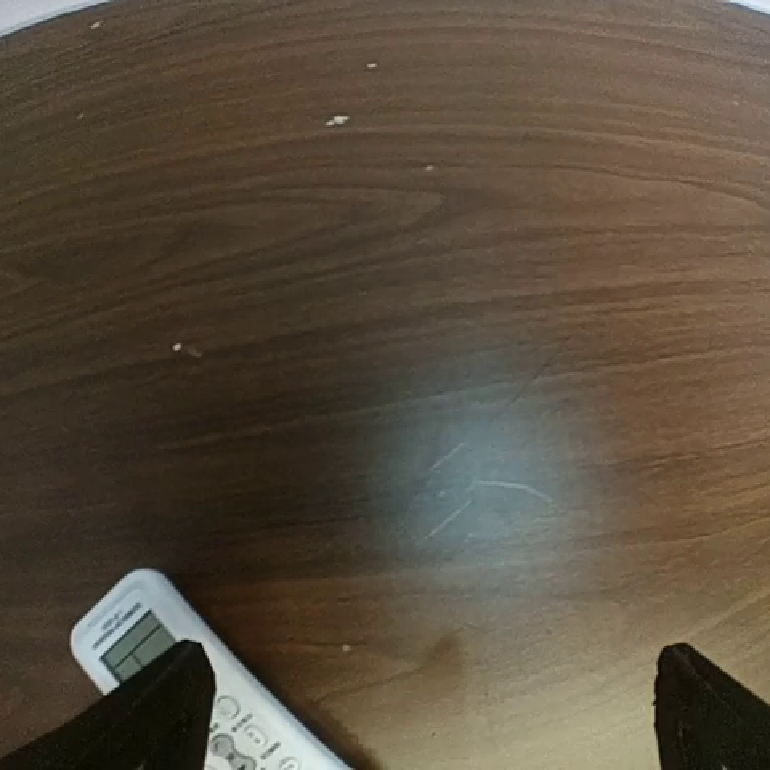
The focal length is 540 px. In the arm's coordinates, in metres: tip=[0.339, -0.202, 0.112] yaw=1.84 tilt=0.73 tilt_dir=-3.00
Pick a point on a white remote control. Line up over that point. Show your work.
White remote control: at (145, 616)
Where the gripper would land: (400, 621)
Error right in the image ~ -0.092 m
Error up in the image ~ -0.003 m
Image right, in the arm's axes = (cos(yaw), sin(yaw)) = (cos(1.84), sin(1.84)) = (-0.266, 0.964)
Image up, in the arm's axes = (-sin(yaw), cos(yaw)) = (-0.964, -0.266)
Move = error right * image right + error up * image up = -0.092 * (-0.266, 0.964) + (-0.003) * (-0.964, -0.266) = (0.027, -0.088) m
Target = tip + move = (0.339, -0.202) + (0.027, -0.088) = (0.366, -0.290) m
Length of the move = sqrt(0.027**2 + (-0.088)**2) = 0.092 m
Lined up before moving (within 0.02 m)? 0.092 >= 0.02, so no
